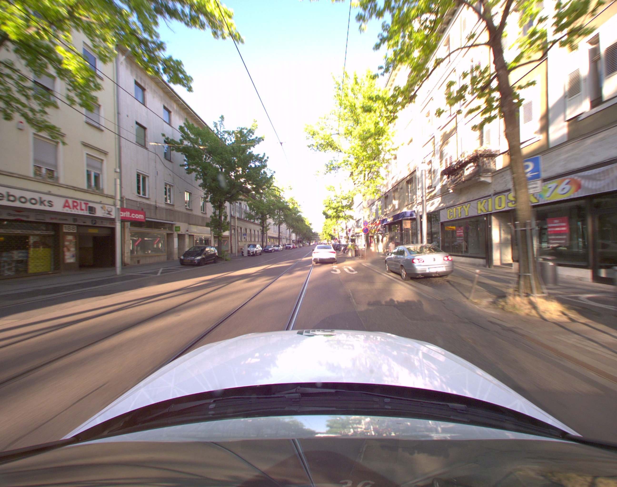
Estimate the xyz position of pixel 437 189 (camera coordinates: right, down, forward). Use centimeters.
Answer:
(904, -378, 1669)

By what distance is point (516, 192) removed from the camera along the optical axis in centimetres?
535

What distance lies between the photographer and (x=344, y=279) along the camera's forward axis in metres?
9.71

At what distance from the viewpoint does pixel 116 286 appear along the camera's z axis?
1031 centimetres

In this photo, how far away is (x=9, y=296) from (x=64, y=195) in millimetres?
7422

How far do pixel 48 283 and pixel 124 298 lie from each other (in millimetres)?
7354

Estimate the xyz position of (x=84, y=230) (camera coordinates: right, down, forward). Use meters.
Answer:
(-14.27, -0.72, 14.40)

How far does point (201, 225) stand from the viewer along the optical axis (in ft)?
92.0

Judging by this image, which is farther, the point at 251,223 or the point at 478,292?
the point at 251,223

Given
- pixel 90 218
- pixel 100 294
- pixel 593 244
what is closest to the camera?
pixel 593 244

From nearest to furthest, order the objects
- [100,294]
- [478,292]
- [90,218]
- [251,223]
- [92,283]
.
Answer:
1. [478,292]
2. [100,294]
3. [92,283]
4. [90,218]
5. [251,223]

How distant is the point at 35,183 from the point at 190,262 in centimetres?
903

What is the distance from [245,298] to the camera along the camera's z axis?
6.71 meters

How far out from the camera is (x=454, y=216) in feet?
46.3

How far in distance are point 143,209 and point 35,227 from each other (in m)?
7.35

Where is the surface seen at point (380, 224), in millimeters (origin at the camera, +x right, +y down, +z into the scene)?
(8312, -2119, 28464)

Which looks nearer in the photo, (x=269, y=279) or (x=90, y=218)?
(x=269, y=279)

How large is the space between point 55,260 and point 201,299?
12.7m

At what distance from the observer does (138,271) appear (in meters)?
15.4

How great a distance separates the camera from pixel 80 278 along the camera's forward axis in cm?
1224

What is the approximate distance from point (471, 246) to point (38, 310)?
21.0 m

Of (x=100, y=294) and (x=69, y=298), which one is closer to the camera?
(x=69, y=298)

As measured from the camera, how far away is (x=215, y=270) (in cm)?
1532
